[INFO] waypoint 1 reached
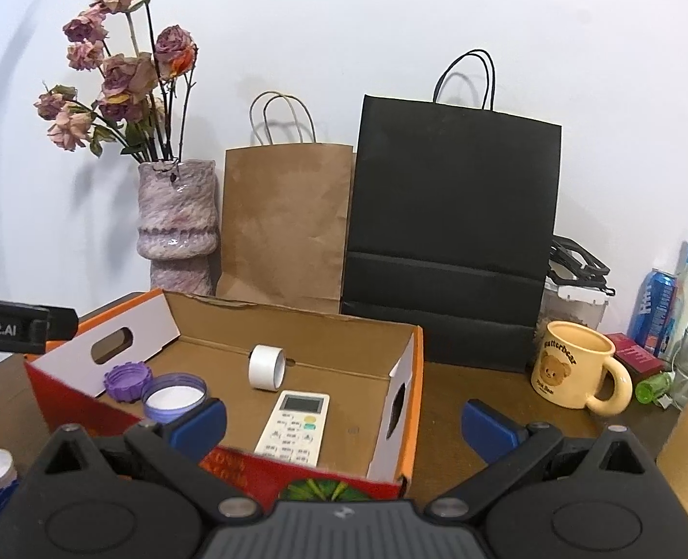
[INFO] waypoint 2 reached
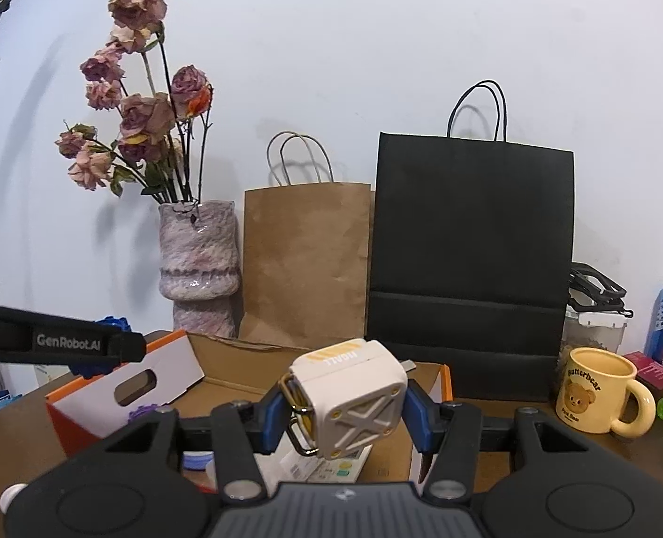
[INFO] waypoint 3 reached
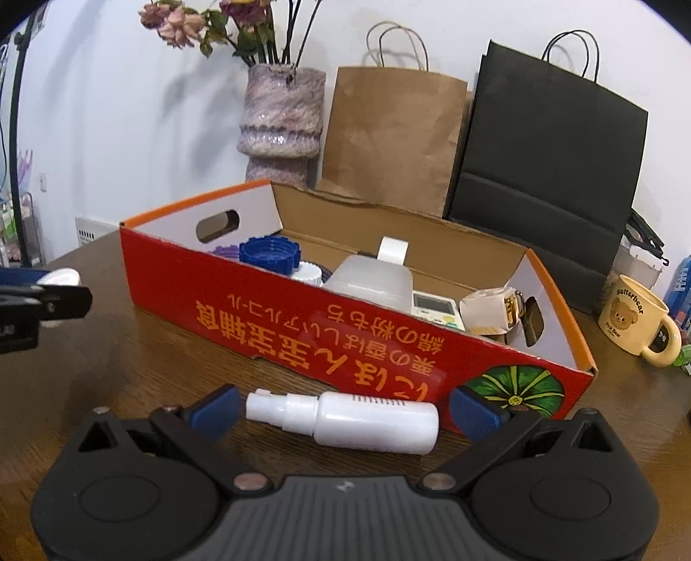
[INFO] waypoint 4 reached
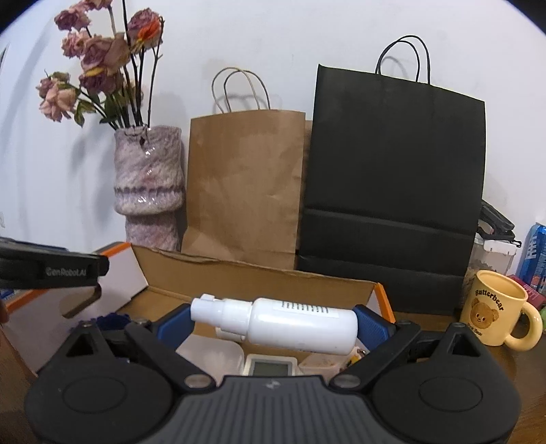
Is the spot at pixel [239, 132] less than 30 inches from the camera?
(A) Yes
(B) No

(A) Yes

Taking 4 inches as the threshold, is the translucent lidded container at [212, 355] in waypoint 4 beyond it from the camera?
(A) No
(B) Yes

(B) Yes

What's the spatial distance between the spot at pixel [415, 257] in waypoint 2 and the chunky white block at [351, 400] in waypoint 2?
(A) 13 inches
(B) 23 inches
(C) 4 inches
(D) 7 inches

(A) 13 inches

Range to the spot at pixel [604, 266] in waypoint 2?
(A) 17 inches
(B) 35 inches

(A) 17 inches

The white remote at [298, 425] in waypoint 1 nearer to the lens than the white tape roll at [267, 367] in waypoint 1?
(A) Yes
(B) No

(A) Yes

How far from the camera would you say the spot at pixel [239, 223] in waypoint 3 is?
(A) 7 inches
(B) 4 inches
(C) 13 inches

(C) 13 inches

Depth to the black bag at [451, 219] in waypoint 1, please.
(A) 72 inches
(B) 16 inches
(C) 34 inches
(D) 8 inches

(B) 16 inches

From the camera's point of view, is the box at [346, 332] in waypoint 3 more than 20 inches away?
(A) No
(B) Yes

(A) No

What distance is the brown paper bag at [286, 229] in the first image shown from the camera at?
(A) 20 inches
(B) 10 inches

(A) 20 inches

